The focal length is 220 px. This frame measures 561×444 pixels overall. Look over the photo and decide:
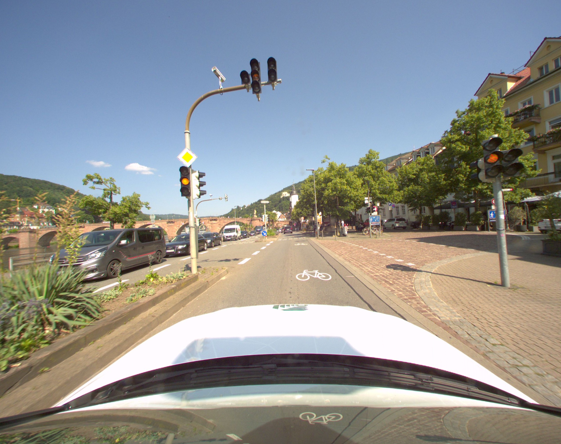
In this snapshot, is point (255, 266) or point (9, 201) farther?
point (255, 266)

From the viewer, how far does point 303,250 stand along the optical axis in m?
12.6

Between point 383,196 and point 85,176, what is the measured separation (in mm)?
26975

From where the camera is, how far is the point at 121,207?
1686 centimetres

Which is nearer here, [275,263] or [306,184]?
[275,263]

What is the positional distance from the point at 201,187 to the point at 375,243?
11977 millimetres

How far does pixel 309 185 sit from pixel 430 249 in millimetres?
20033

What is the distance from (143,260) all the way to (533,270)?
46.2 feet

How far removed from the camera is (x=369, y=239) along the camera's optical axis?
18019 millimetres

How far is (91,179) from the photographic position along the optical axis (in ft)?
51.8

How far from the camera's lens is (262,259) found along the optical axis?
9.78 m

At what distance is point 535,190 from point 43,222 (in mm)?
35263

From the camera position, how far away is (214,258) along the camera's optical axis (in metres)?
12.1

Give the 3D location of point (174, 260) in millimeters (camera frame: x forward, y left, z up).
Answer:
(12864, 6181, -2226)

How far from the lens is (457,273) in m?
5.67

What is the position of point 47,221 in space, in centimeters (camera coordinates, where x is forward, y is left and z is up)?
(314, 326, 1)

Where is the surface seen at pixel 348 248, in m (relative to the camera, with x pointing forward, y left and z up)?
(11.90, -3.83, -1.47)

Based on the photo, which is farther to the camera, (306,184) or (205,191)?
(306,184)

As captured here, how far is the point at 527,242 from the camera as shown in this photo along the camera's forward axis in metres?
10.6

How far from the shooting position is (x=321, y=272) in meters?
6.71

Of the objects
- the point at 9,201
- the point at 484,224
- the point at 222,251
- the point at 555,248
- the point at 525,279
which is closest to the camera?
the point at 9,201

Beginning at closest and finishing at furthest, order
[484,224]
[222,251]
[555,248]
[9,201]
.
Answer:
[9,201] < [555,248] < [222,251] < [484,224]

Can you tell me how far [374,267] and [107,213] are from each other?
59.7ft
